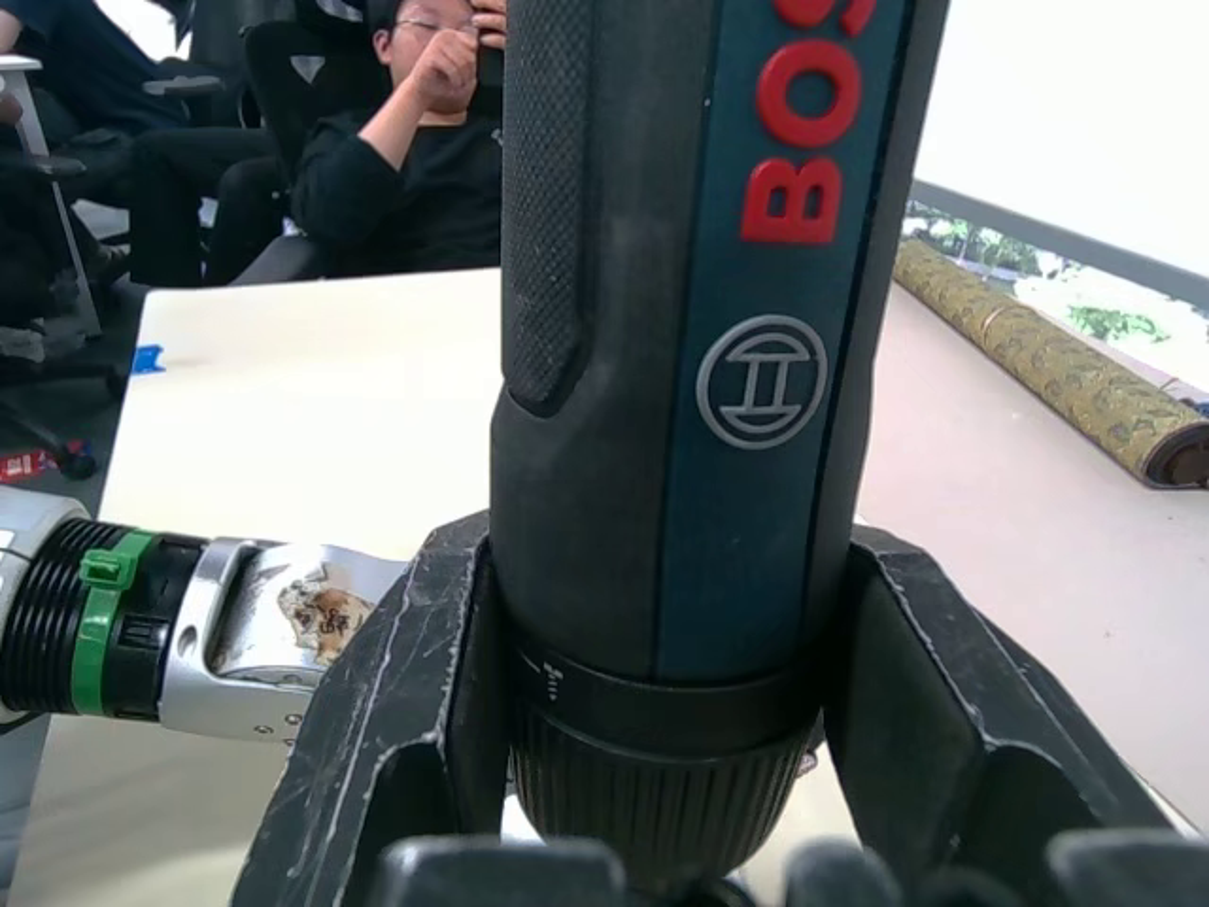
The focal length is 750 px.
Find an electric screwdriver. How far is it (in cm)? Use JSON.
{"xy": [711, 152], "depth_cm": 5.6}
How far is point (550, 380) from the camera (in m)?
0.064
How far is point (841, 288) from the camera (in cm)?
6.1
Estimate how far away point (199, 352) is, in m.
0.502
